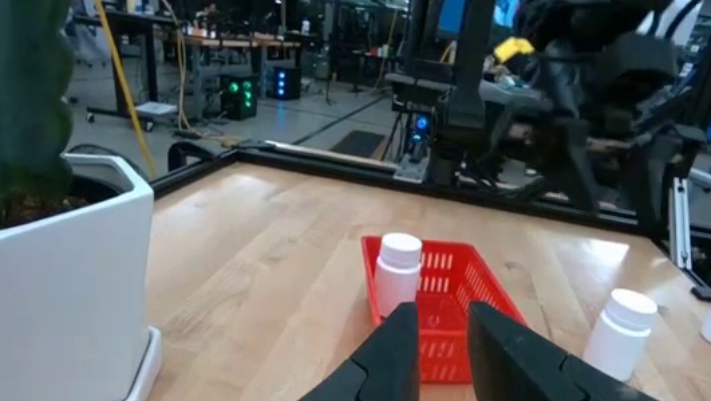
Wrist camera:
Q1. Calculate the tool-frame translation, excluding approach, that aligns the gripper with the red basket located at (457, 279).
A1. Move 4.5 centimetres to the right and 12.8 centimetres down.

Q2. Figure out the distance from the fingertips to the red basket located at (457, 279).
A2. I estimate 32.1 centimetres.

